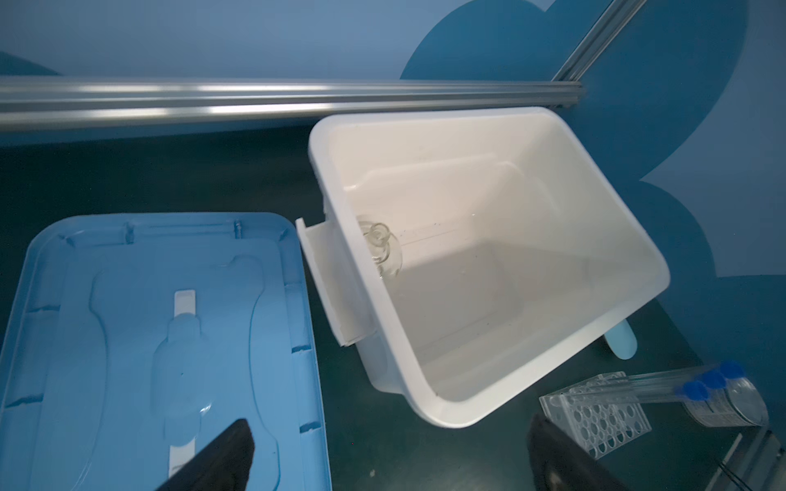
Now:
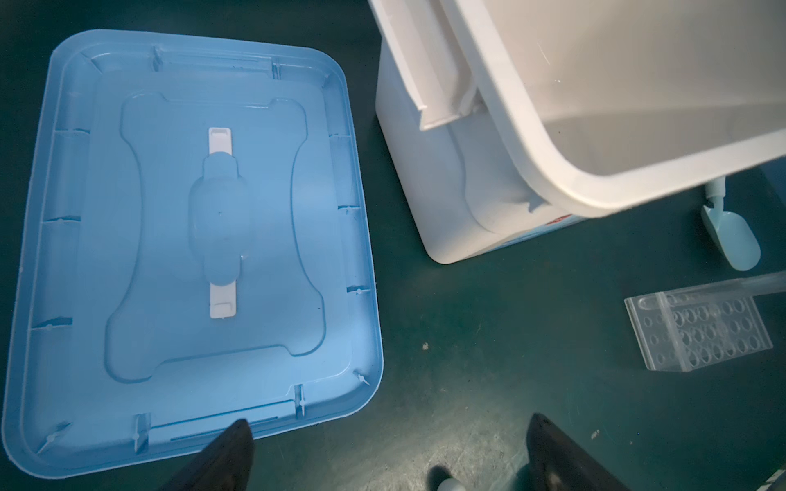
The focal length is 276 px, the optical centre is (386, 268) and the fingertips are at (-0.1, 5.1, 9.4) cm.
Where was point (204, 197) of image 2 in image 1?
[167, 359]
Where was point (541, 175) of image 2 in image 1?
[418, 409]
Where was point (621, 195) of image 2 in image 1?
[474, 415]
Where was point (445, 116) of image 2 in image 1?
[360, 337]
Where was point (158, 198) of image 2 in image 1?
[123, 366]
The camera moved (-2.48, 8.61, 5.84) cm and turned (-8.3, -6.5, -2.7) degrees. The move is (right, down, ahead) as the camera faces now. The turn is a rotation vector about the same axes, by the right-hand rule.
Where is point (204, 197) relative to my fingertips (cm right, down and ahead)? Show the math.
Match in image 1: (167, 359)
Lens distortion: small, but non-square pixels can throw off triangulation
Estimated depth: about 22.9 cm
Right of the camera: about -15.2 cm
Down from the camera: about -5.6 cm
Offset = (right, down, depth) - fingertips = (-15.2, -5.6, 22.9) - (-0.1, 5.1, 9.4) = (-15.1, -10.7, 13.5) cm
Between the fingers? no
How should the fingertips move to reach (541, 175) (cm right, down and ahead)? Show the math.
Match in image 1: (418, 409)
Lens distortion: small, but non-square pixels can throw off triangulation
Estimated depth: about 10.6 cm
Right of the camera: about 6.0 cm
Down from the camera: about -3.4 cm
Offset = (right, down, depth) - fingertips = (6.0, -3.4, 10.6) - (-0.1, 5.1, 9.4) = (6.1, -8.5, 1.2) cm
Between the fingers? no
